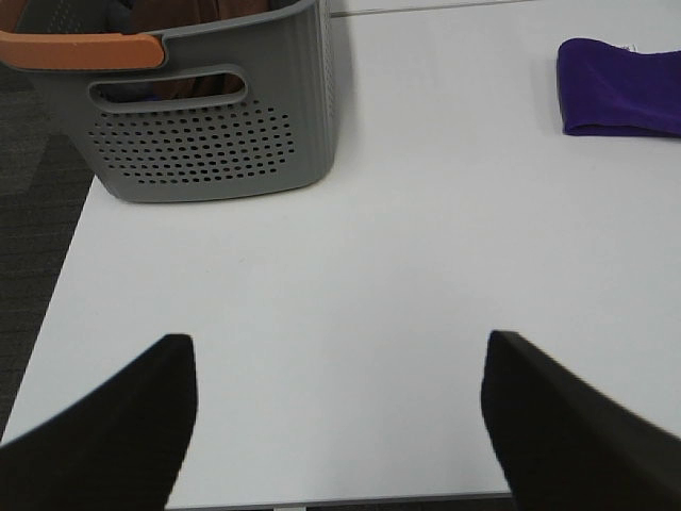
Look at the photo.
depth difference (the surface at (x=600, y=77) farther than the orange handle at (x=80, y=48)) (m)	0.22
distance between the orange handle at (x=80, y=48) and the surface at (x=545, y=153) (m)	0.41
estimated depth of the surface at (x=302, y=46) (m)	0.39
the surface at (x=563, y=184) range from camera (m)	0.49
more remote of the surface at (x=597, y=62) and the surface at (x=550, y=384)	surface at (x=597, y=62)
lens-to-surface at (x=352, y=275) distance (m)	0.45
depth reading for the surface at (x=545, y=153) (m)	0.52
